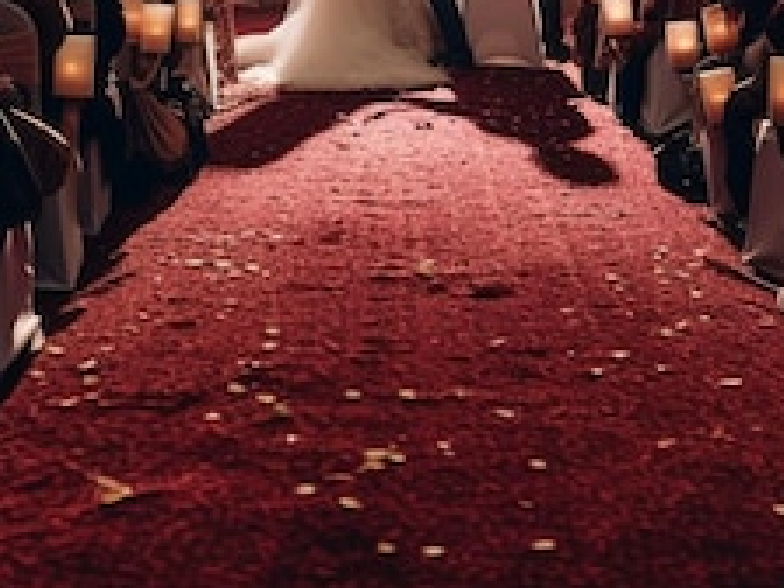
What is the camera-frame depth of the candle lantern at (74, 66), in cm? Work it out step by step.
Edge pixels: (76, 33), (73, 100)
True size across the line of sight ≈ 15.9 cm
Size in pixels = √((76 - 73)² + (100 - 33)²) = 67 px
Focal length ≈ 2280 px
Distance = focal length × true size / size in pixels = 2280 × 15.9 / 67 = 541.1 cm
